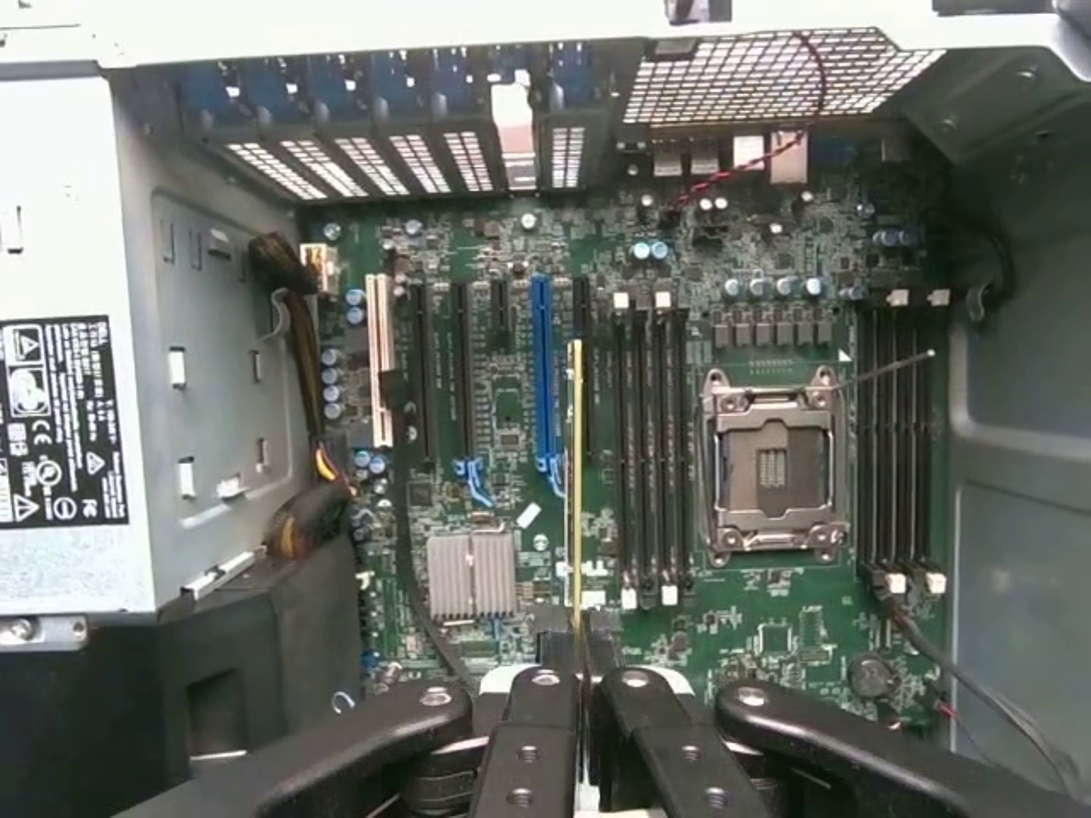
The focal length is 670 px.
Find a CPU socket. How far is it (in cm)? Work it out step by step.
Position in the image: (774, 460)
Endpoints: (770, 387), (775, 549)
Size in the image = √((775 − 770)² + (549 − 387)²) = 162 px
True size ≈ 8.4 cm
Distance = focal length × true size / size in the image = 670 × 8.4 / 162 = 34.7 cm
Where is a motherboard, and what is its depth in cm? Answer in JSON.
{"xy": [672, 430], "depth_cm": 34.4}
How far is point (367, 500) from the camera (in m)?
0.352
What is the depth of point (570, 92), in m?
0.228
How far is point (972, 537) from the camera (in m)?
0.329
